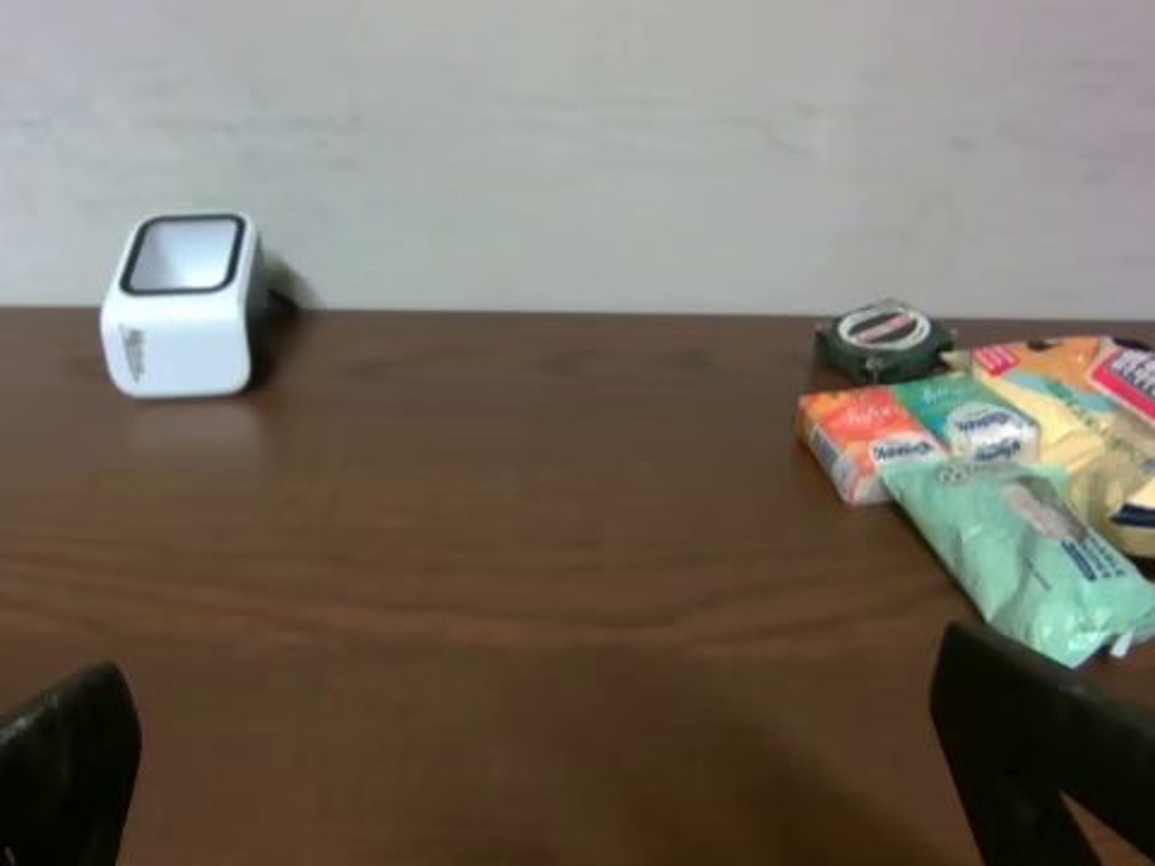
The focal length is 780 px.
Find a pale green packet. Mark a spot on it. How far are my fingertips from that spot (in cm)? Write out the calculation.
Where the fingertips would meet: pixel (511, 716), depth ~ 9.5 cm
Pale green packet: pixel (1057, 590), depth ~ 30.1 cm
Forward = object depth - fingertip depth = 30.1 - 9.5 = 20.6 cm
Right of the fingertips ~ 21.2 cm
Down from the fingertips ~ 2.8 cm
Distance = sqrt(forward**2 + right**2 + down**2) = sqrt(20.6**2 + 21.2**2 + 2.8**2) = 29.7 cm
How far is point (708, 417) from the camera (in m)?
0.479
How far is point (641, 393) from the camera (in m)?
0.506
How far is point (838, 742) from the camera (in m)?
0.282
